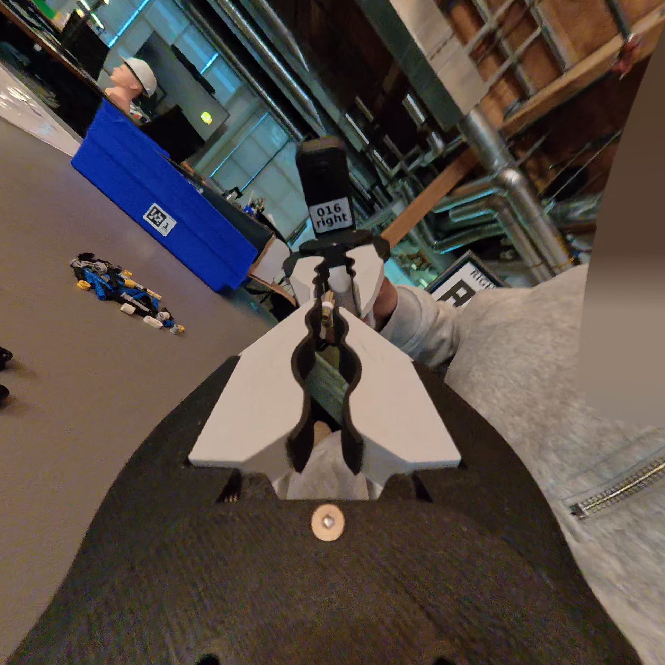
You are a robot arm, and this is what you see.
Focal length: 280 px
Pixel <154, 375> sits 0.21 meters from the camera.
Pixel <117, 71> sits 2.12 meters from the camera.
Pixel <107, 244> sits 0.31 meters from the camera.
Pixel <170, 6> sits 4.86 meters from the camera.
